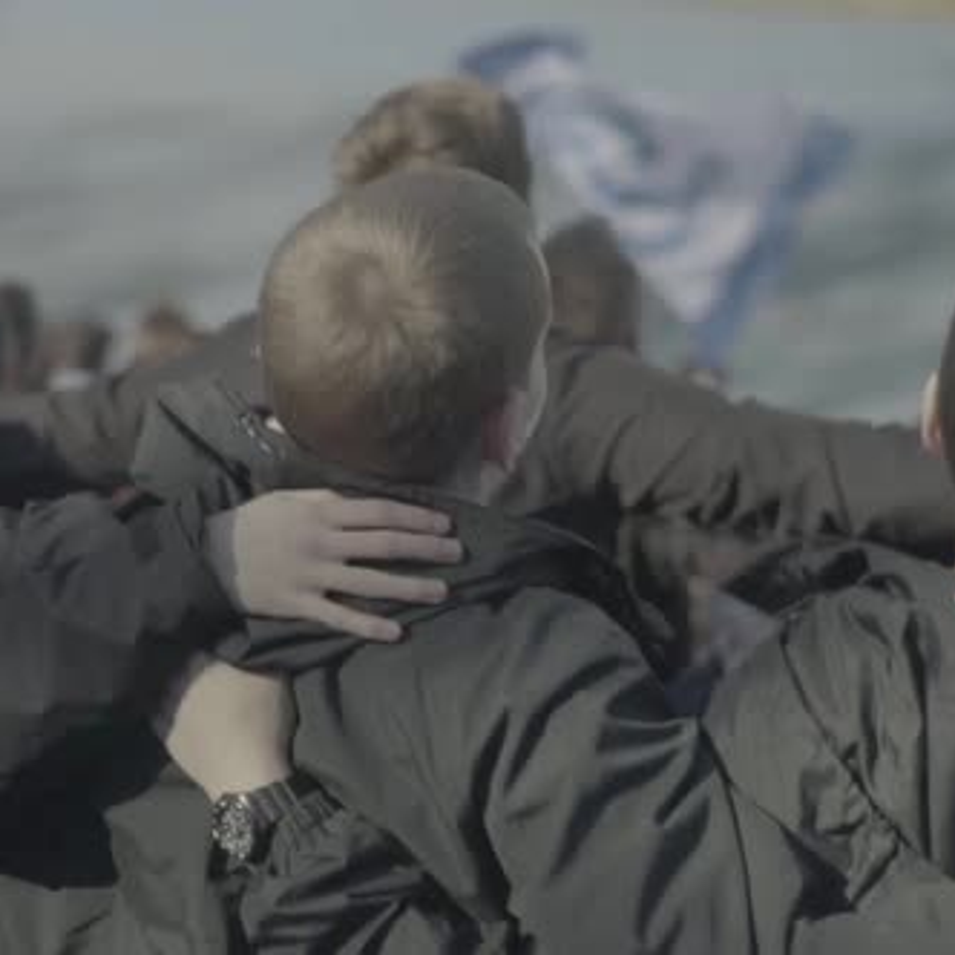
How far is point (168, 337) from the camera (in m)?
5.906
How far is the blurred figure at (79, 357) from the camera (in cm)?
663.7
